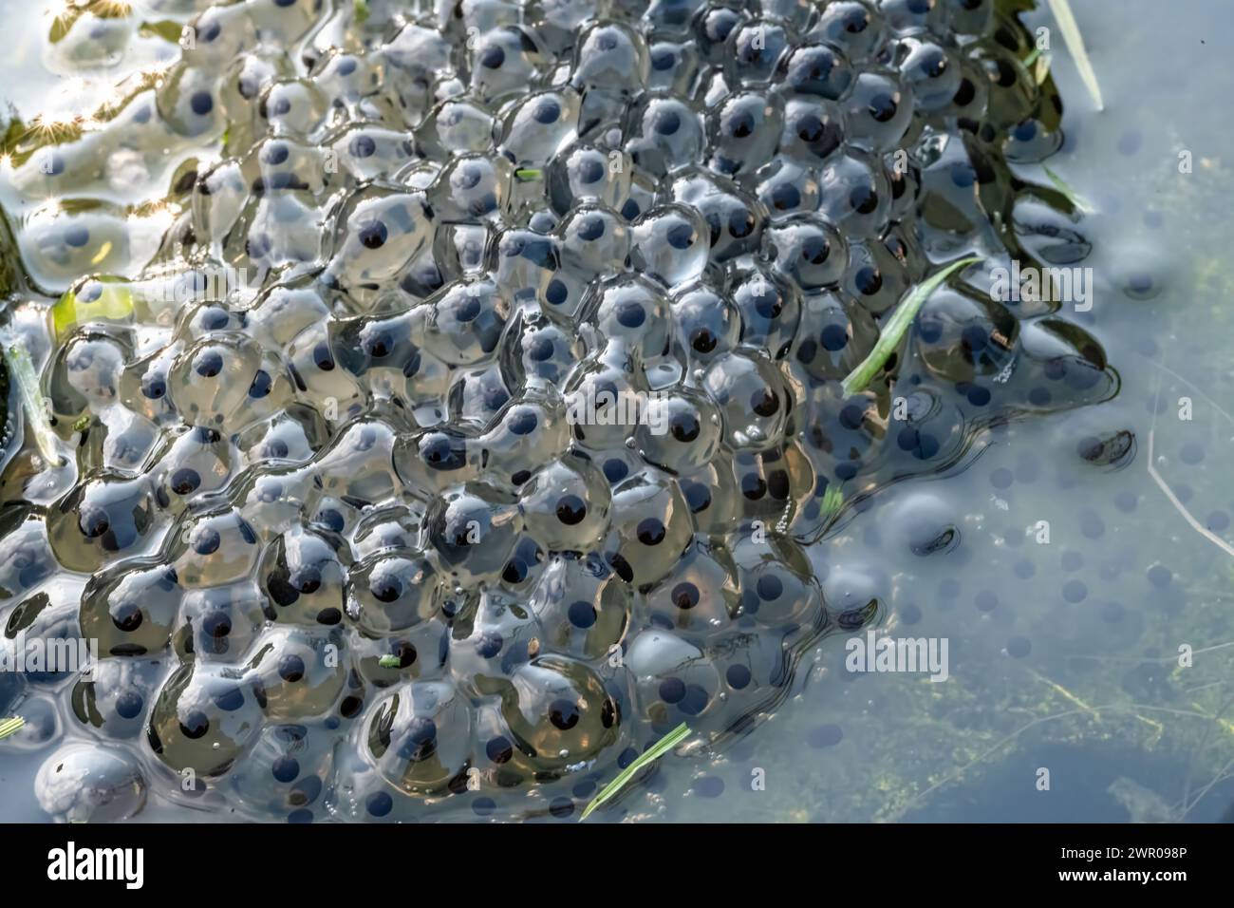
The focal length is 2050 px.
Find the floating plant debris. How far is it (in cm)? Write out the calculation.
Pixel: (637, 767)
Opposite edges: (579, 818), (687, 726)
Size in the image = sqrt((687 - 579)^2 + (818 - 726)^2) = 142 px
Real size ≈ 2.5 cm
Depth = focal length * real size / size in the image = 2050 * 2.5 / 142 = 36.1 cm
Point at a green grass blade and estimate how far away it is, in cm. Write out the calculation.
Pixel: (899, 328)
Opposite edges: (844, 395), (973, 257)
Size in the image = sqrt((973 - 844)^2 + (395 - 257)^2) = 189 px
Real size ≈ 3.5 cm
Depth = focal length * real size / size in the image = 2050 * 3.5 / 189 = 38.0 cm
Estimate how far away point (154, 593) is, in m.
0.35
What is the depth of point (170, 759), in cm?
35.0
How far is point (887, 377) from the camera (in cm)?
38.4
